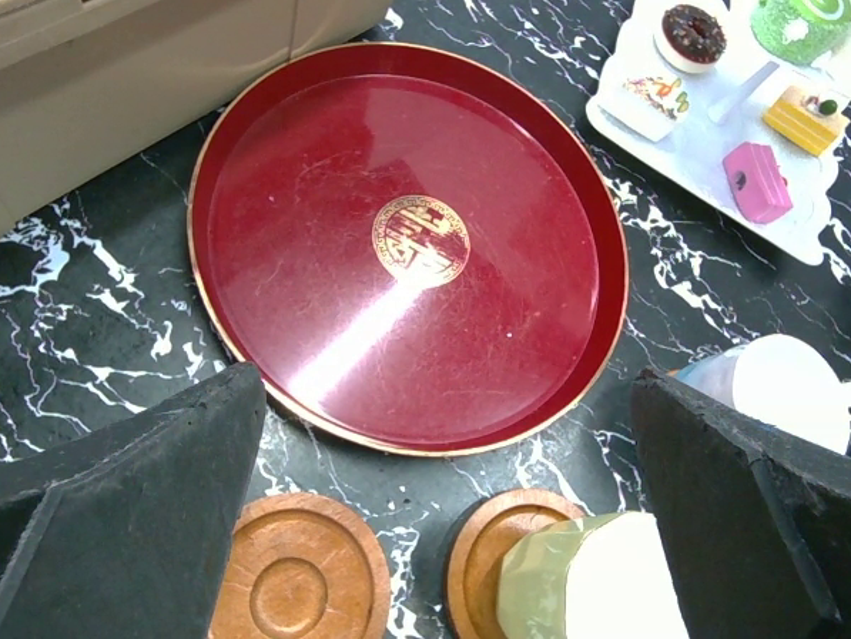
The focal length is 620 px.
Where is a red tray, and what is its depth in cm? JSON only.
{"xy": [409, 243], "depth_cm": 42.9}
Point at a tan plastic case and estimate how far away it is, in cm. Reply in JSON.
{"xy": [161, 46], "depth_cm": 31.8}
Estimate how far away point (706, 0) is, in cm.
60.7
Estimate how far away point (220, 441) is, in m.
0.12
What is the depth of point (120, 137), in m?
0.35
